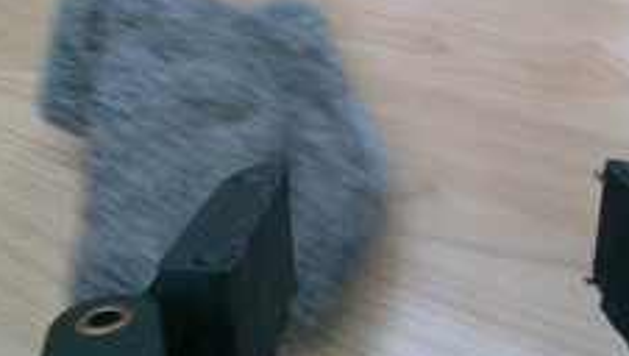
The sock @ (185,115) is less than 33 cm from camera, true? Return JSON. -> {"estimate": true}
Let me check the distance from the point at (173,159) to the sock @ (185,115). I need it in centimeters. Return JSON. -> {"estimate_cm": 1.4}
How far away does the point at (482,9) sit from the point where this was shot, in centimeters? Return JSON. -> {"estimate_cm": 22.4}
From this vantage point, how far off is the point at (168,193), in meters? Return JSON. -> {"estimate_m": 0.171}
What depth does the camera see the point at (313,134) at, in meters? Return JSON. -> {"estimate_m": 0.184}
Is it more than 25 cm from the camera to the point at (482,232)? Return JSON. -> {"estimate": false}
